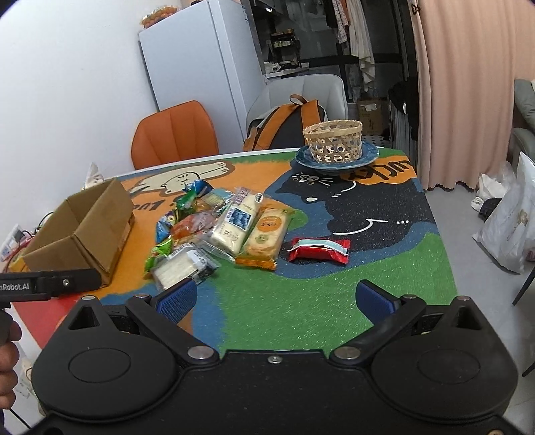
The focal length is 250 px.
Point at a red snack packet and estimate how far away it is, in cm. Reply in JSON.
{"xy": [318, 248], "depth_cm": 27.3}
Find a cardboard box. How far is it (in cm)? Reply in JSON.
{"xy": [370, 115], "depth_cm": 250.7}
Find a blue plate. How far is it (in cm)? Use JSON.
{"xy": [370, 153], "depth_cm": 42.7}
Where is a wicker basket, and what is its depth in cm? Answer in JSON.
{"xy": [331, 141], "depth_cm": 39.8}
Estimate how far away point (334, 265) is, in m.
0.267
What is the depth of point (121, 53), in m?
0.926
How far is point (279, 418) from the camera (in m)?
0.037
